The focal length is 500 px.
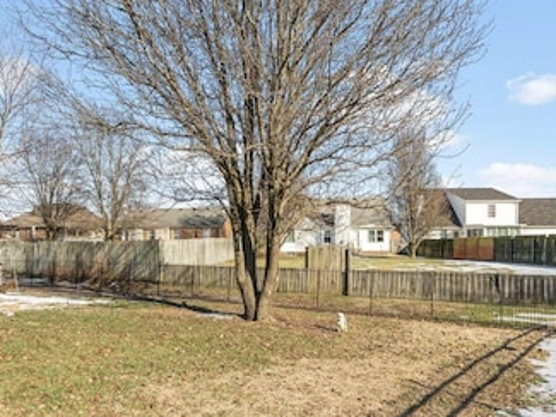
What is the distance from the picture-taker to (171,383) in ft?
21.7

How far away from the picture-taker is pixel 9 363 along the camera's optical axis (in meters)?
6.98

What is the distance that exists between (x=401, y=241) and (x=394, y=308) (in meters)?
36.7

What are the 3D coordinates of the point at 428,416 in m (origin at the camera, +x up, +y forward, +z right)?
(-2.55, 6.07, 1.81)

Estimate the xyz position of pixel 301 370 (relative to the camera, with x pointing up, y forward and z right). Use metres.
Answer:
(-2.61, 7.88, 0.36)

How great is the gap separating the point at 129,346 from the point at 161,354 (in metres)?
0.83

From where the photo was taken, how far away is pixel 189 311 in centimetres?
1400

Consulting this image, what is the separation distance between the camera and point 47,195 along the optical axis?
30.7m

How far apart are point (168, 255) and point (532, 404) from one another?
71.7 feet

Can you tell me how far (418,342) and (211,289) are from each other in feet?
32.6

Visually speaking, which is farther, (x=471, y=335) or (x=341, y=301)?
(x=341, y=301)

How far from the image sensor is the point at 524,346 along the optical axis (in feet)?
35.9

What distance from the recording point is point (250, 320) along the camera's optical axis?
12139 millimetres

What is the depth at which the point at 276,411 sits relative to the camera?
5834mm

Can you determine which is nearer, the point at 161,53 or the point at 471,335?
the point at 161,53

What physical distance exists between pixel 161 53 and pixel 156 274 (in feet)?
43.2

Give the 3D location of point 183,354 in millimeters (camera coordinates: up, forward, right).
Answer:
(-2545, 8335, -1647)

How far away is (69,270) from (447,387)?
21.0 metres

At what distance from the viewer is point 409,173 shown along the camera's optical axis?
442 inches

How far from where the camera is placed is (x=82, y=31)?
986 centimetres

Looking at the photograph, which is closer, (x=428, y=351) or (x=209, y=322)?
(x=428, y=351)

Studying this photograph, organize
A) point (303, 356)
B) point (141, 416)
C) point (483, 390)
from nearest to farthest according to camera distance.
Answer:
1. point (141, 416)
2. point (483, 390)
3. point (303, 356)

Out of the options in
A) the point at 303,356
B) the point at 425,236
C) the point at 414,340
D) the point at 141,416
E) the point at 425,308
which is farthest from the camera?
the point at 425,236
